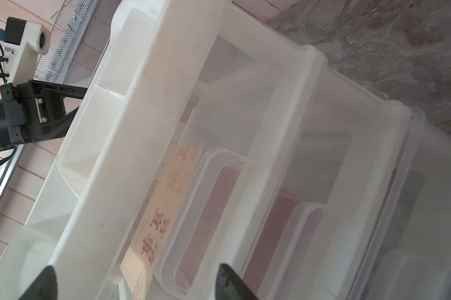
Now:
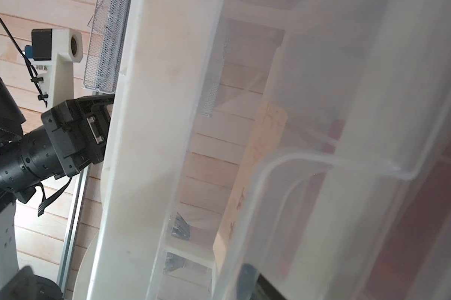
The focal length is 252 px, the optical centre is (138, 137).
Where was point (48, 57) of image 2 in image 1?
[17, 42]
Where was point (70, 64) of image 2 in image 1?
[35, 53]
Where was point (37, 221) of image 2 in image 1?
out of view
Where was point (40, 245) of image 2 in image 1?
out of view
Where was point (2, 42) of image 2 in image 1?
out of view
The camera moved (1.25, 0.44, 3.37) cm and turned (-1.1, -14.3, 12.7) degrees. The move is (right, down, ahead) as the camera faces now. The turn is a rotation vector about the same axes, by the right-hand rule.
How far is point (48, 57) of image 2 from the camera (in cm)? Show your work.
Same point in image 1: (17, 42)
Lens distortion: small, but non-square pixels can throw off triangulation
Estimated depth ≈ 27.4 cm
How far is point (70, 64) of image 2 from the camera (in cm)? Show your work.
Same point in image 1: (35, 53)
Lens distortion: small, but non-square pixels can throw off triangulation
Estimated depth ≈ 28.2 cm
